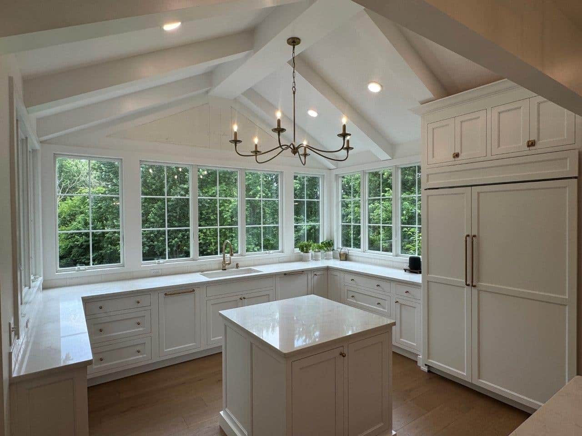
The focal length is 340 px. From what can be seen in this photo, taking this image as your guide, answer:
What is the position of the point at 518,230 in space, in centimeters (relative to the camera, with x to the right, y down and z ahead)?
(173, 9, 258)

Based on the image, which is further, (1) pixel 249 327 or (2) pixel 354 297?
(2) pixel 354 297

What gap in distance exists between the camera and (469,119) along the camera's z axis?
113 inches

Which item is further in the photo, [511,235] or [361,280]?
[361,280]

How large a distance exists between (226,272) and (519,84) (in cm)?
359

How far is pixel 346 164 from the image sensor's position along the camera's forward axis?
5.11 metres

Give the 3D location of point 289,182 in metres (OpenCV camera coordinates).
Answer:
(-0.02, -0.53, 5.00)

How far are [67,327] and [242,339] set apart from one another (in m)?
1.19

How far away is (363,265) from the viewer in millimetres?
4641

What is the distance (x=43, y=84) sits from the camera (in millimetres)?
2332

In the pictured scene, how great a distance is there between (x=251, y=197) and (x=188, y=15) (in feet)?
10.9

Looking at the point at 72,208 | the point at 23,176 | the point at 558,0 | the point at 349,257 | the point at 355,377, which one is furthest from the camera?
the point at 349,257

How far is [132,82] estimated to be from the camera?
2646 millimetres

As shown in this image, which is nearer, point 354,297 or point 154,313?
point 154,313

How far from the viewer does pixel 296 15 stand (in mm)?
2436

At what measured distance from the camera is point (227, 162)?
439 centimetres

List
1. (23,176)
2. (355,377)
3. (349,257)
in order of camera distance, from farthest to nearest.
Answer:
(349,257), (23,176), (355,377)

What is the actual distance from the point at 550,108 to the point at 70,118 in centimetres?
396

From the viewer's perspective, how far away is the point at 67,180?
3.47m

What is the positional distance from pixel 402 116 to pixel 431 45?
1004mm

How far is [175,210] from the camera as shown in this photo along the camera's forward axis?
410cm

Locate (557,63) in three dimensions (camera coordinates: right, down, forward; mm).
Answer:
(1013, -586, 1286)

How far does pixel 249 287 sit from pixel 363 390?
2.07m
